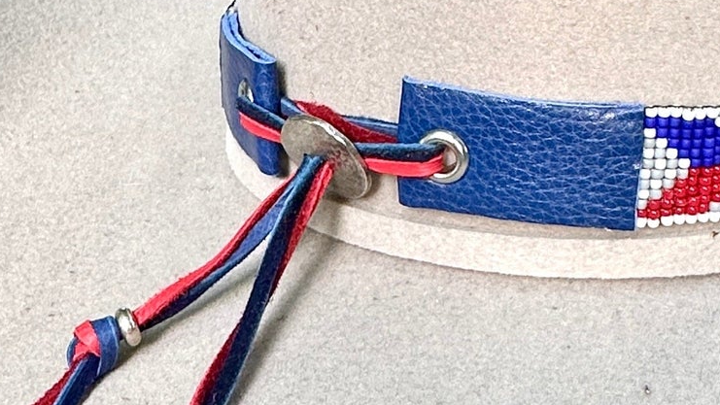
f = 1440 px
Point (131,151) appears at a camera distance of 397 mm.
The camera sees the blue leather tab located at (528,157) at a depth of 312 mm.
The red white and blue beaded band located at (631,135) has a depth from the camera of 310 mm.
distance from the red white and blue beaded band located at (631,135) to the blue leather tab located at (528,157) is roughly 23 mm
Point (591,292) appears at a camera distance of 326 mm.
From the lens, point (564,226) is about 320 mm away.
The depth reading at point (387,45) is 324 mm.
